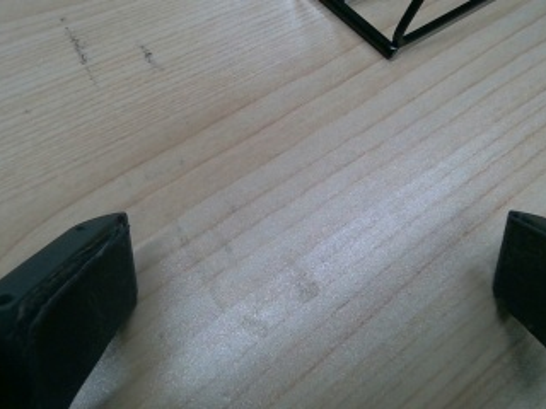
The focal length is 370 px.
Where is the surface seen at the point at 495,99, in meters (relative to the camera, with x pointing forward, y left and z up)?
(0.125, -0.076, 0.036)

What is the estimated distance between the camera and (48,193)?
0.367 feet

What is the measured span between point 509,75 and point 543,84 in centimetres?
1.1

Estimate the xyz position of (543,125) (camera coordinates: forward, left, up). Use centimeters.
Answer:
(12.0, -8.9, 2.6)

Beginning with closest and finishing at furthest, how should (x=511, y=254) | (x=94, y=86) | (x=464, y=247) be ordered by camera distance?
(x=511, y=254), (x=464, y=247), (x=94, y=86)

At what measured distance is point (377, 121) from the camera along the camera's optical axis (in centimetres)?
12.1

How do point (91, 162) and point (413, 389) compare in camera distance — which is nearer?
point (413, 389)

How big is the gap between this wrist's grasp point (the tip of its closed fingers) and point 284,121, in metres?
0.036

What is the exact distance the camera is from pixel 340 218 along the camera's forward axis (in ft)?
0.350

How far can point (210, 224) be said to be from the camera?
4.20 inches

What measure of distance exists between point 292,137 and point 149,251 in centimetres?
5.6

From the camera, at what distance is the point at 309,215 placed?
0.107 meters

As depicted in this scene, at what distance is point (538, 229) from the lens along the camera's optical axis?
0.074 metres

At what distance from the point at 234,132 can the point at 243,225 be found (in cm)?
3.3

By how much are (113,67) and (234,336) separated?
10.4 centimetres

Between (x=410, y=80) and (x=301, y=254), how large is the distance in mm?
75

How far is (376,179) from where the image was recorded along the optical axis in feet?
0.367

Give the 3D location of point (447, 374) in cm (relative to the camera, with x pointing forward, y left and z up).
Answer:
(8.8, -4.2, -4.1)

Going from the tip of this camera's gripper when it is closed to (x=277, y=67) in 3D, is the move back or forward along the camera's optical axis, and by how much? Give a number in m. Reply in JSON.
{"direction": "forward", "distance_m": 0.019}

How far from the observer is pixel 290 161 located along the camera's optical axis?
0.115m

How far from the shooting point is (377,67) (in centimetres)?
13.2

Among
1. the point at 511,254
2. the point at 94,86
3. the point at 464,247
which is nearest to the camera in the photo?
the point at 511,254

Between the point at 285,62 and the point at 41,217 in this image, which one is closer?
the point at 41,217

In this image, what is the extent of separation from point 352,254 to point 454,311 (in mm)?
29

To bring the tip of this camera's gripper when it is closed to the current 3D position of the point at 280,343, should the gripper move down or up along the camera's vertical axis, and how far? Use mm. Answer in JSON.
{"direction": "down", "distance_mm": 27}

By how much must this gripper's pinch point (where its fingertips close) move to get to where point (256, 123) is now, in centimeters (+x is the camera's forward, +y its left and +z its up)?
(0.8, 1.6, 3.4)

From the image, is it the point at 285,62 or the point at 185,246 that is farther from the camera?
the point at 285,62
